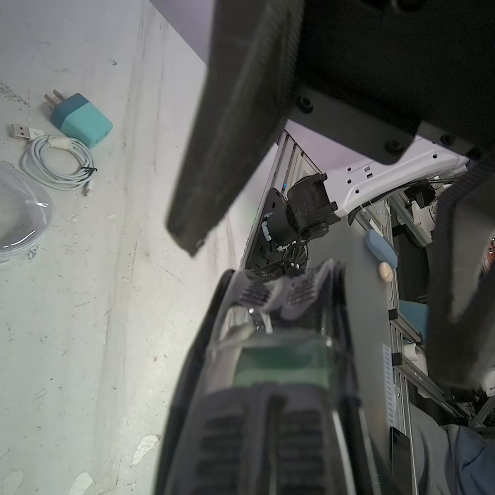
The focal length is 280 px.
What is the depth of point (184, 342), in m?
0.343
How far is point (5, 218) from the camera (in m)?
0.259
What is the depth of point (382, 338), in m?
0.733
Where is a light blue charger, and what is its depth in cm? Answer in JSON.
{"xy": [81, 119], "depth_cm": 31.8}
